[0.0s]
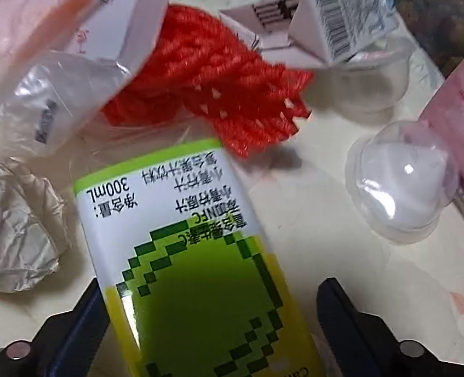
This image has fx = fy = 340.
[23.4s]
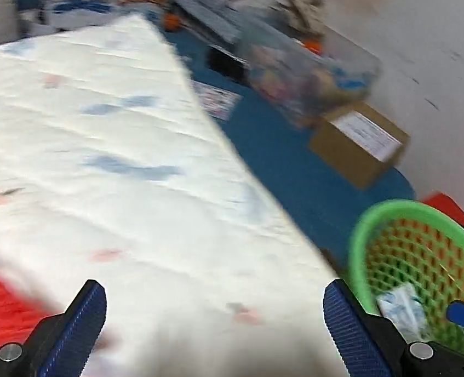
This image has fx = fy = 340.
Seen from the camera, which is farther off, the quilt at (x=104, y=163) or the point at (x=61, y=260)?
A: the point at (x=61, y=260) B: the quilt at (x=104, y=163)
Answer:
B: the quilt at (x=104, y=163)
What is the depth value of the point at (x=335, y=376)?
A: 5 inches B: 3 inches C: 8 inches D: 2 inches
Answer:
C: 8 inches
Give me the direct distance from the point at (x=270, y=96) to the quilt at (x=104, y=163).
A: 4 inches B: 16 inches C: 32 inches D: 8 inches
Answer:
C: 32 inches
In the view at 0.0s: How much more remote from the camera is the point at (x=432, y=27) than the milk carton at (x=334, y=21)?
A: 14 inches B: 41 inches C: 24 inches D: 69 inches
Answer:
C: 24 inches
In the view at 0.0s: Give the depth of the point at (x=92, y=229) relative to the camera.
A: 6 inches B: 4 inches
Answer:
B: 4 inches
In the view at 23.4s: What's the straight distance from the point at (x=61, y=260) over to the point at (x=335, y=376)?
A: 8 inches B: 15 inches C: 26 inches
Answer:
A: 8 inches
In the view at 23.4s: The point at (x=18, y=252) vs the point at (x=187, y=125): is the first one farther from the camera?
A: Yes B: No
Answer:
B: No
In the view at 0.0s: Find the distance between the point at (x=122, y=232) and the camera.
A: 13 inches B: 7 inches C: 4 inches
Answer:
C: 4 inches
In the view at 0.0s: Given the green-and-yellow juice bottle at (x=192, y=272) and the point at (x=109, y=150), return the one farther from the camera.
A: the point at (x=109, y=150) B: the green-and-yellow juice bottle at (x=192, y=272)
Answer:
A: the point at (x=109, y=150)
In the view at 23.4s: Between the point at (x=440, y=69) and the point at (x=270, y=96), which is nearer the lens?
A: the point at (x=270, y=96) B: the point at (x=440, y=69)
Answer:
B: the point at (x=440, y=69)
